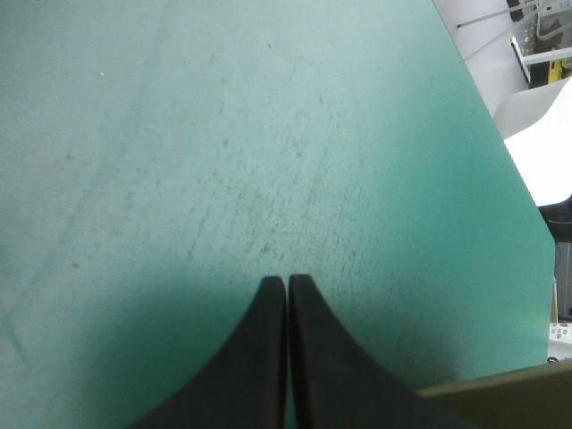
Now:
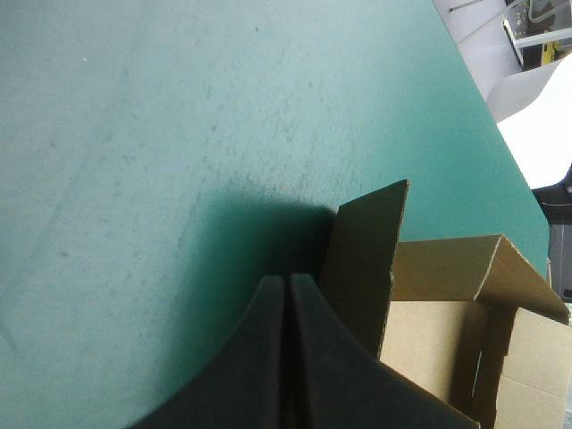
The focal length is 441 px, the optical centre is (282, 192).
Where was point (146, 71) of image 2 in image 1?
[160, 85]
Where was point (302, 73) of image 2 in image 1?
[313, 89]
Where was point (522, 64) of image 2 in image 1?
[529, 81]
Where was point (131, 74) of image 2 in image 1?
[147, 89]
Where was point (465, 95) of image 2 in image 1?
[473, 112]
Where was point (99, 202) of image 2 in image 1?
[111, 214]
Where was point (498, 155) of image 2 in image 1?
[505, 173]
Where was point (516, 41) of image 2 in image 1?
[523, 58]
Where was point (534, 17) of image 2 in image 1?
[541, 34]
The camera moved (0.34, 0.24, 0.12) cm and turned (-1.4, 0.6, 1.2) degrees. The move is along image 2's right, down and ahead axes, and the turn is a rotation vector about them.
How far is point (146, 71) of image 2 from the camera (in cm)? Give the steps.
In image 1: (160, 85)
Lens distortion: small
With the camera's turn undone = (160, 85) rotated by (1.4, -0.6, -1.2) degrees = (152, 76)
Parallax in x = 152 - 146 = 6 px, too small to triangulate
Depth ≈ 24.1 cm
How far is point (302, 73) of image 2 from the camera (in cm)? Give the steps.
In image 1: (313, 89)
Lens distortion: small
With the camera's turn undone = (313, 89) rotated by (1.4, -0.6, -1.2) degrees = (306, 77)
Parallax in x = 306 - 302 = 4 px, too small to triangulate
Depth ≈ 34.3 cm
